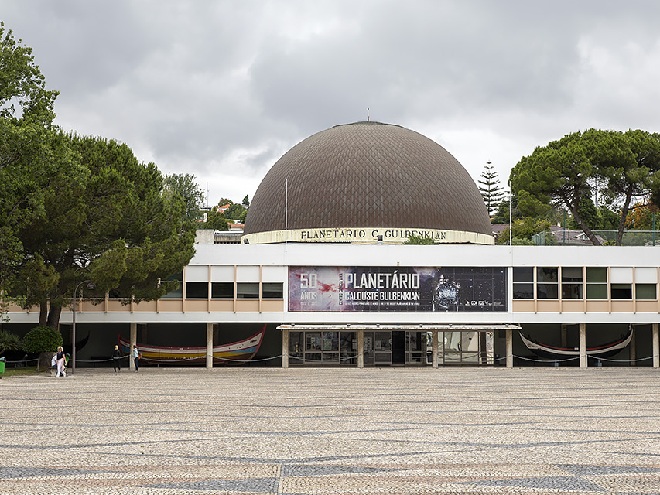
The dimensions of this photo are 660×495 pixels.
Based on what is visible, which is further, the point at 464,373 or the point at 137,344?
the point at 137,344

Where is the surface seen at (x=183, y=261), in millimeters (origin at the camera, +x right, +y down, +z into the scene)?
(-6488, 629, 40788)

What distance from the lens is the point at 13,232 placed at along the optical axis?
35113 millimetres

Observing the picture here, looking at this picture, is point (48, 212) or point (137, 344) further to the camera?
point (137, 344)

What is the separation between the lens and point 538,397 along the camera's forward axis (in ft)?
73.7

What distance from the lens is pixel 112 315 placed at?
45.4 meters

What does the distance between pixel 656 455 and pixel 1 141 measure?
27467 millimetres

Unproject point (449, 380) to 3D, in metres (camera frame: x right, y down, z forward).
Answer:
(4.25, 4.73, 32.08)

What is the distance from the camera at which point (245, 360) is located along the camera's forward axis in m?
47.3

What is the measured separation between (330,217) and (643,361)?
22.0 meters

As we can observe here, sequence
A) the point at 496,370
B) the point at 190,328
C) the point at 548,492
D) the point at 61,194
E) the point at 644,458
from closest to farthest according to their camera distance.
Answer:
the point at 548,492
the point at 644,458
the point at 61,194
the point at 496,370
the point at 190,328

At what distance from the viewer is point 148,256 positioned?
37.9 metres

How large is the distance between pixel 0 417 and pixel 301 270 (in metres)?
30.2

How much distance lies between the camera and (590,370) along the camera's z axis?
4301cm

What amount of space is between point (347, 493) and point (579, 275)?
40259 mm

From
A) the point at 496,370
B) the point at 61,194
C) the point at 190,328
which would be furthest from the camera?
the point at 190,328

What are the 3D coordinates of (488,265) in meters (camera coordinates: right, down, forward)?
(8.20, 0.95, 46.31)

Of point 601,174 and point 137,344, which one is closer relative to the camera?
point 137,344

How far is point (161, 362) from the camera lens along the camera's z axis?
1836 inches

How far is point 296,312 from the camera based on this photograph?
46.4 m

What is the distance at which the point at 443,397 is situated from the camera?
872 inches

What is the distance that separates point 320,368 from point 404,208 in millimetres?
18051

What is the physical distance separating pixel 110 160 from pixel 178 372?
1021 cm
